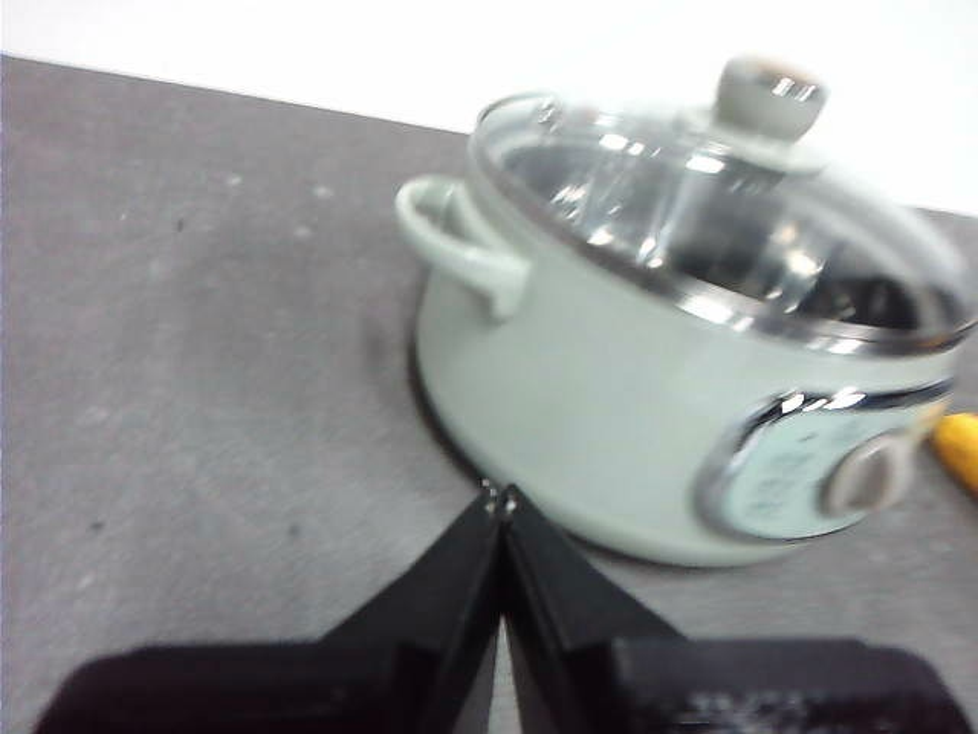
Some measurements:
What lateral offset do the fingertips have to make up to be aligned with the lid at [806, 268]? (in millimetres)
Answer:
My estimate is 175mm to the right.
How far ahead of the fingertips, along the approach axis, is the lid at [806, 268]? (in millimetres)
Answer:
279mm in the pointing direction.
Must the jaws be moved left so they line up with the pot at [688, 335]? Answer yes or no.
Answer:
no
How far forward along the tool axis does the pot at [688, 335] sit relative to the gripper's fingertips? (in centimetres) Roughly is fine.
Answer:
Around 11cm to go.
